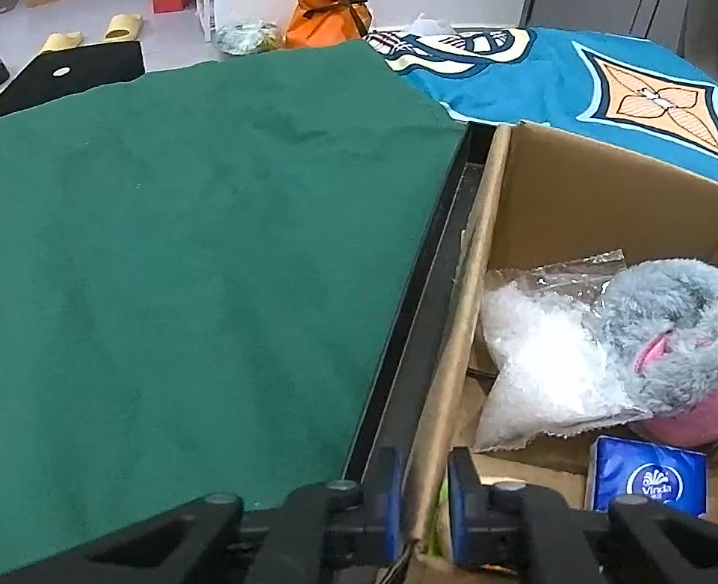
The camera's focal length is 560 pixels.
Point (681, 50) to point (581, 25), how far?
a) 0.79 metres
b) 3.41 metres
c) 1.64 metres
a
From the viewpoint of this shot, is point (47, 12) under 1.1 metres away?
a) Yes
b) No
b
Give the 3D distance separating point (529, 262) and point (368, 131).
a) 0.10 metres
b) 0.29 metres
c) 0.17 metres
d) 0.50 metres
c
What depth does the camera see point (209, 251) at?
a) 0.65 metres
b) 1.39 metres
c) 3.01 metres
d) 0.30 metres
d
which is nearer, point (681, 50) or point (529, 262)
a) point (529, 262)
b) point (681, 50)
a
How far away does point (403, 4) sit from the point where this was shot?
a) 0.70 metres
b) 1.35 metres
b
Distance of point (368, 131) from the lens?
a) 0.10 metres
b) 0.19 metres
c) 0.38 metres
d) 0.77 metres
c
